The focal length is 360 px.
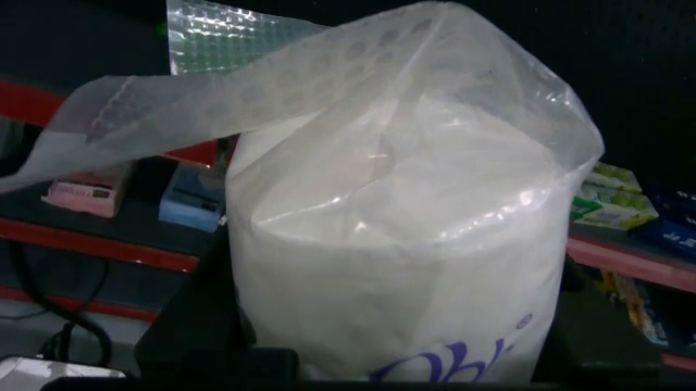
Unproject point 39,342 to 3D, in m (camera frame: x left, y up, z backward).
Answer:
(0.807, -0.387, -0.954)

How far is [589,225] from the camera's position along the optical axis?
517 mm

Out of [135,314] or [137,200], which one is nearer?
[137,200]

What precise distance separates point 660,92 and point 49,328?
1.479 metres

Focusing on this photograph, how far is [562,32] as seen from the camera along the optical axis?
563 mm

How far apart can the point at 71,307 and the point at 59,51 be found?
0.815 m

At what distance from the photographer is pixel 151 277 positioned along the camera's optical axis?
0.989 meters

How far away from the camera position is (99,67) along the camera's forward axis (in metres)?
0.394

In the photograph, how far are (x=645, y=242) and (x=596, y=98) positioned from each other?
0.262 metres

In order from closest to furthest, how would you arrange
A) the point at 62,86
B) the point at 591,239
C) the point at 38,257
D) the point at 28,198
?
the point at 62,86 < the point at 591,239 < the point at 28,198 < the point at 38,257

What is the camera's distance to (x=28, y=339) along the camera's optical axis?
0.949m

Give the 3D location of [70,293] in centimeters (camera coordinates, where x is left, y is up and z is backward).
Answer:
(70.5, -25.0, -92.3)

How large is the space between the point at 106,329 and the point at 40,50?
2.810 ft

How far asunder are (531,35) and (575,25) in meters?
0.066

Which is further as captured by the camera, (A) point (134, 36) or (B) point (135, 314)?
(B) point (135, 314)

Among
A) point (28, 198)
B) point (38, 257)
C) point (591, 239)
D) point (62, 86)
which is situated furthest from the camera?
point (38, 257)

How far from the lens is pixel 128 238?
2.278 feet

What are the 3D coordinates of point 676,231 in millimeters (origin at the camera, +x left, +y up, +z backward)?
(-484, -51, -518)

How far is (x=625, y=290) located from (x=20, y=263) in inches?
62.41

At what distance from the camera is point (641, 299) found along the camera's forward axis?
0.978 m

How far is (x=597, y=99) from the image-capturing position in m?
0.630

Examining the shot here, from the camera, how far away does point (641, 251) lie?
523 millimetres

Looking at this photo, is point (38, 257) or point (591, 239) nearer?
point (591, 239)
